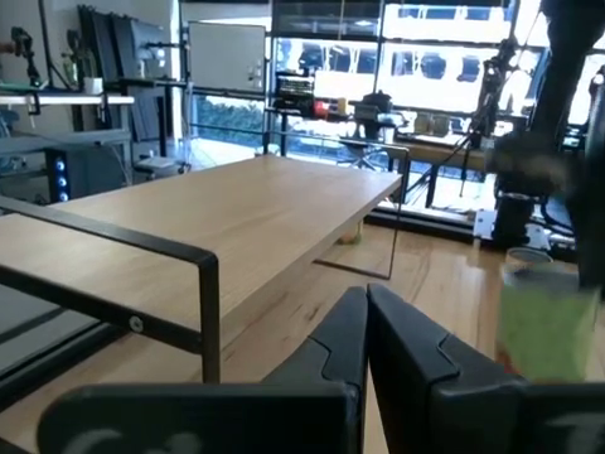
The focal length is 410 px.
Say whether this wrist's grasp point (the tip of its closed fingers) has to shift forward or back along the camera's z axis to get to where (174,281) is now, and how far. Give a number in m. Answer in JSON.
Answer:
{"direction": "forward", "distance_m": 0.105}

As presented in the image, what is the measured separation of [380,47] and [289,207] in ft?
11.37

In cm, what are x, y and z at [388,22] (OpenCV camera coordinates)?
(72.4, -171.0, 337.2)

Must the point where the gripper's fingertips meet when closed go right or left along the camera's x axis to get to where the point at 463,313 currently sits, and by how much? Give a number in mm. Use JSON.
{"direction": "right", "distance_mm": 179}

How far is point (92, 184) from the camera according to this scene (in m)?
2.85

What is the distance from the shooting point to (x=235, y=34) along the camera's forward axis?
150.82 inches

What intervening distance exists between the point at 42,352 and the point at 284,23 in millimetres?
3855

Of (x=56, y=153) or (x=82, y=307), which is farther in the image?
(x=56, y=153)

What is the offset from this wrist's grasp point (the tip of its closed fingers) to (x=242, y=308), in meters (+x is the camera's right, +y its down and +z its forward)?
(-0.045, 0.019, 0.091)

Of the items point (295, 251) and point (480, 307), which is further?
point (480, 307)

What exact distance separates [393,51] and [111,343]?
3504 mm

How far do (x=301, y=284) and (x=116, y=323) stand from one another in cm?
35.3

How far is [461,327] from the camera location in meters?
0.46

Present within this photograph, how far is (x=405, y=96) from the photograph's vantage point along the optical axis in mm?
3420

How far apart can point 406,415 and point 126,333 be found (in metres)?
0.39

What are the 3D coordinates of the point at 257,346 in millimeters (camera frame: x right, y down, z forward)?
(-43, 117, 404)

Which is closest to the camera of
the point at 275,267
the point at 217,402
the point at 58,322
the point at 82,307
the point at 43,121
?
the point at 217,402

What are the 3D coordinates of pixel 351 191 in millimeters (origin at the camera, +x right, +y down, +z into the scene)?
(51, -37, 422)

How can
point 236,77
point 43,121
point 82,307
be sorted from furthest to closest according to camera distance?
1. point 236,77
2. point 43,121
3. point 82,307

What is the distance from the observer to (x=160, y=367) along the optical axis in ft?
1.20

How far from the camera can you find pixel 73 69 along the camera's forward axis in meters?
3.33

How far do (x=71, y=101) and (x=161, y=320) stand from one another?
11.012ft

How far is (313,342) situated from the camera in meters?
0.07

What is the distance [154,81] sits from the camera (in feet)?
12.28

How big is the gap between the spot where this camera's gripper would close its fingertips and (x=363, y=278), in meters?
0.46

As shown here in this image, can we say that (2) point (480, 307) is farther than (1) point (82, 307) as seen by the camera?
Yes

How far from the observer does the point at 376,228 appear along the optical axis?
761mm
